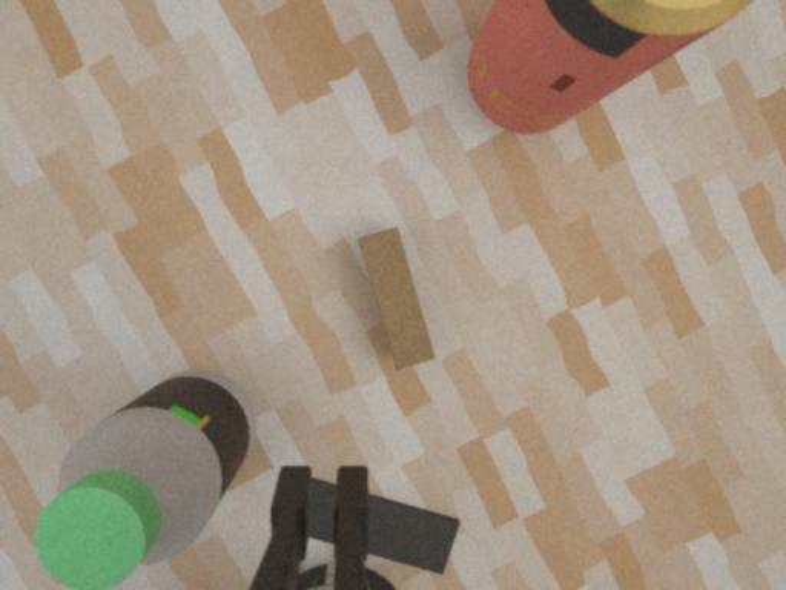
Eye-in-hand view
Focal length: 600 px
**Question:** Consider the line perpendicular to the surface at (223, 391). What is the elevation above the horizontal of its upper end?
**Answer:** About 0 deg

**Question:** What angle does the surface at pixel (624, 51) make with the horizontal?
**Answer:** About 90 deg

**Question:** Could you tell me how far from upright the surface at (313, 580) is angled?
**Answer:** About 0 deg

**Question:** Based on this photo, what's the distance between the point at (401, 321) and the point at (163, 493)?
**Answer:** About 10.7 cm

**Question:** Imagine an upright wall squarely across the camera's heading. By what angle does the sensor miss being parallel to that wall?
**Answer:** About 85 deg

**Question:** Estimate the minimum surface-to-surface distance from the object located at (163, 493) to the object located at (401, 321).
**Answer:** About 6.7 cm

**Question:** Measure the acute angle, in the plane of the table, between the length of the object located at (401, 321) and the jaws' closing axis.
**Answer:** About 73 deg

